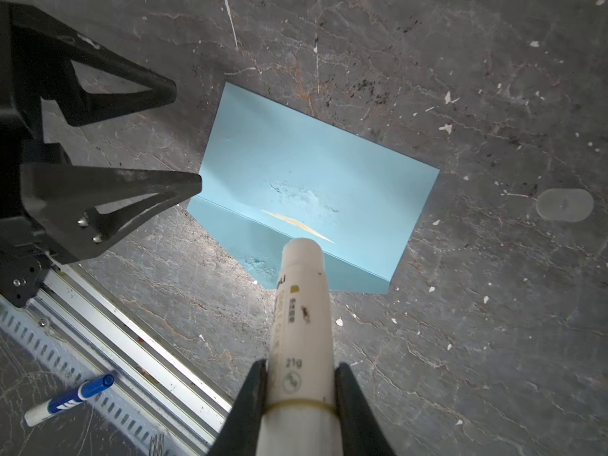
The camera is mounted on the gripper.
**What's the camera depth reading for the bench at [508, 316]?
A. 41.5 cm
B. 69.8 cm
C. 24.7 cm**
C

**Depth estimate for the envelope at [310, 166], please.
A. 25.1 cm
B. 13.4 cm
C. 7.1 cm**
A

**Please compute the straight-line distance between the glue stick at [301, 308] and the bench at [508, 316].
A. 45.7 cm
B. 150.3 cm
C. 25.2 cm
D. 82.9 cm**
C

**What's the distance from my viewpoint to the glue stick at [301, 308]?
A. 2.6 cm
B. 6.4 cm
C. 10.0 cm
D. 4.1 cm**
C

